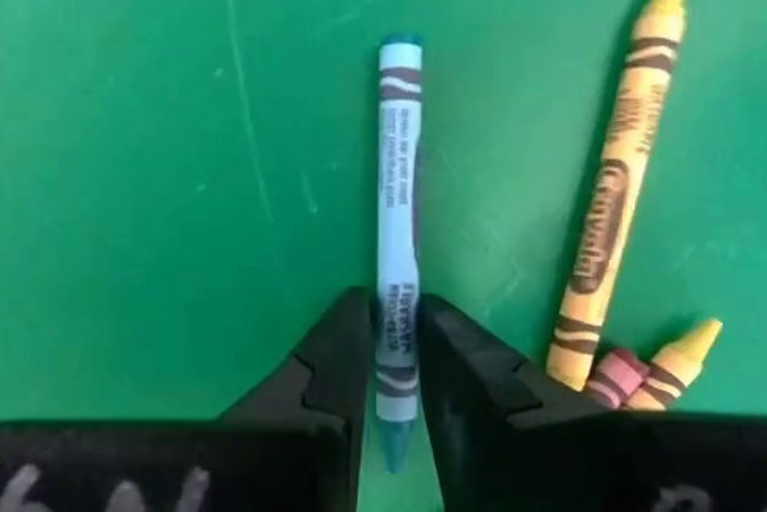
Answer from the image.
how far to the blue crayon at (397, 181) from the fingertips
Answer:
about 2.9 centimetres
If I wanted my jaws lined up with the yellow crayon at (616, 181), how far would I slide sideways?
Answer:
4.7 centimetres to the right
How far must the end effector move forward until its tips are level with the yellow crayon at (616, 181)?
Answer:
about 0.7 centimetres
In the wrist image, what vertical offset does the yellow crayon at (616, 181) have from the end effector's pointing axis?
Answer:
2.8 centimetres up
